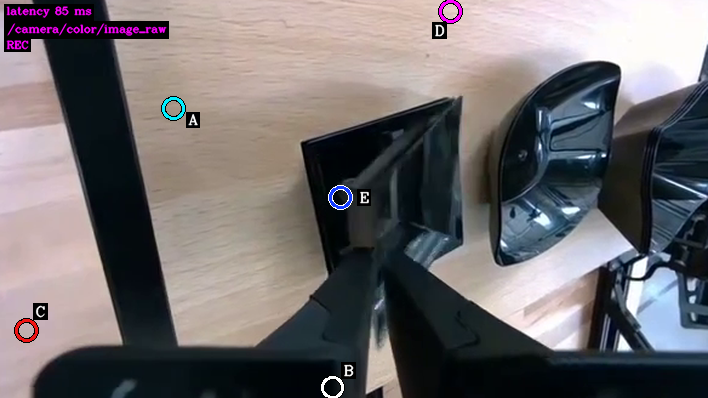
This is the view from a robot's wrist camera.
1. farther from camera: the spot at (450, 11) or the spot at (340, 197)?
It's the spot at (450, 11).
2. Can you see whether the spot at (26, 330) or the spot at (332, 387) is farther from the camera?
That would be the spot at (26, 330).
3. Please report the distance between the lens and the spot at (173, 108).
The spot at (173, 108) sits about 108mm away.
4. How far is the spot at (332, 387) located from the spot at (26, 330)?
282mm or so.
